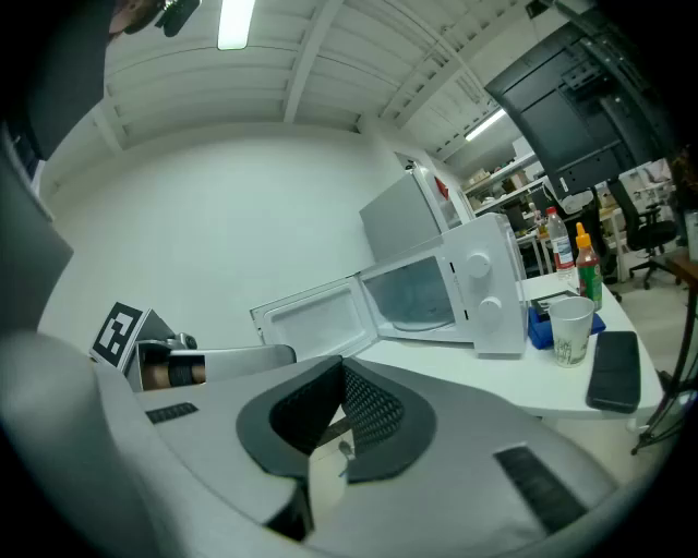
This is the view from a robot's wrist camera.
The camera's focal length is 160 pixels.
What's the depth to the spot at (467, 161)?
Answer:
Approx. 262.6 centimetres.
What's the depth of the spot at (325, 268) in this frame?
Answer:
Approx. 113.1 centimetres.
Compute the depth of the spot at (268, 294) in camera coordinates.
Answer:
Approx. 93.0 centimetres.
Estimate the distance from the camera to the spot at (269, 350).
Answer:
Approx. 12.5 centimetres.
